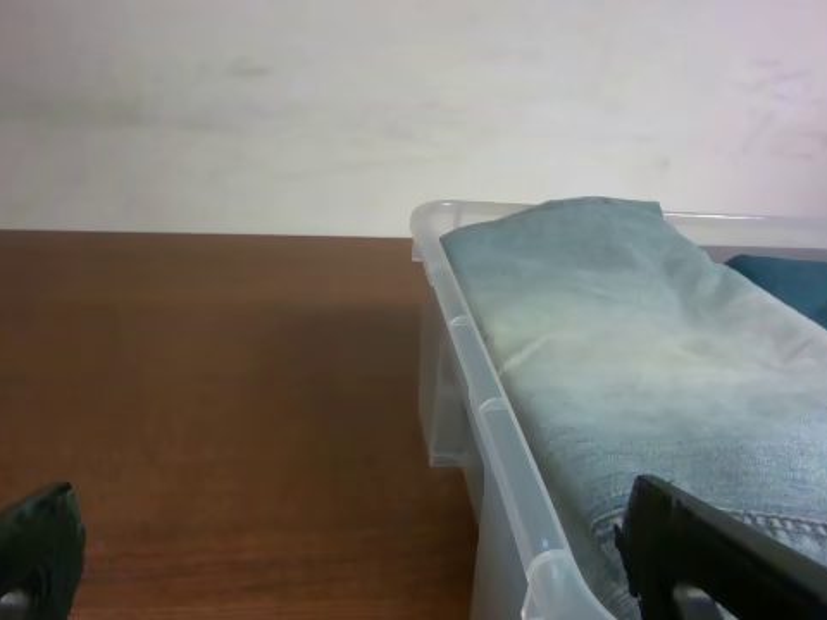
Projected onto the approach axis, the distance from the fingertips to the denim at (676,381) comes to 116 mm.
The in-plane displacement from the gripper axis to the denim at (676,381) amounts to 127 mm right and 50 mm down.
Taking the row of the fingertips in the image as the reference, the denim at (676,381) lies above it.
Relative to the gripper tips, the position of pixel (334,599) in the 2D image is lower.
